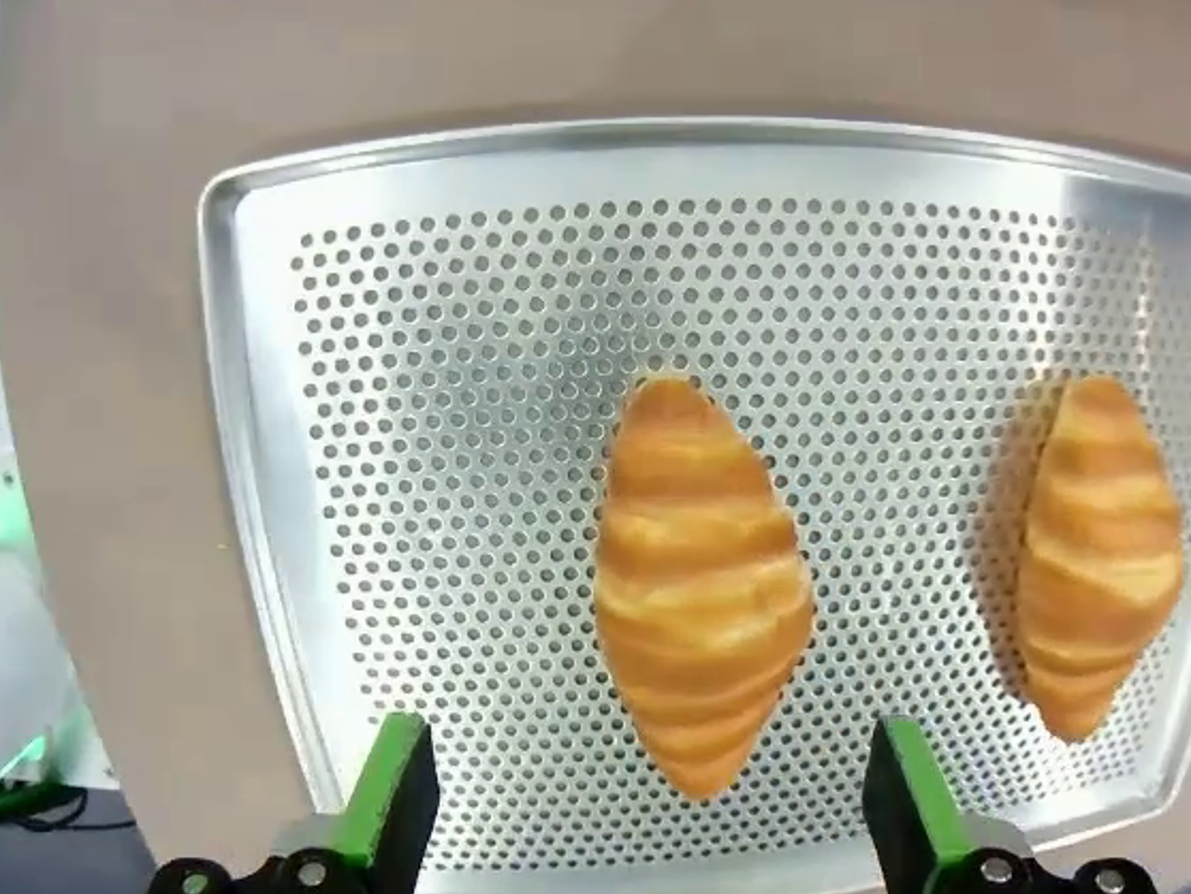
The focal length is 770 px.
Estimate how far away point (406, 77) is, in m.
0.206
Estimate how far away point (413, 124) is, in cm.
21.1
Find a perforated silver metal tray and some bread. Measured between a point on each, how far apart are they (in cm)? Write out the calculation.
Perforated silver metal tray: at (438, 308), depth ~ 23.2 cm
Bread: at (703, 579), depth ~ 21.8 cm
Gap in the image plane ~ 11.7 cm
Depth gap = 23.2 - 21.8 = 1.4 cm
Distance = sqrt(gap in the image plane**2 + depth gap**2) = sqrt(11.7**2 + 1.4**2) = 11.8 cm
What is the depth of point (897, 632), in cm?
27.9
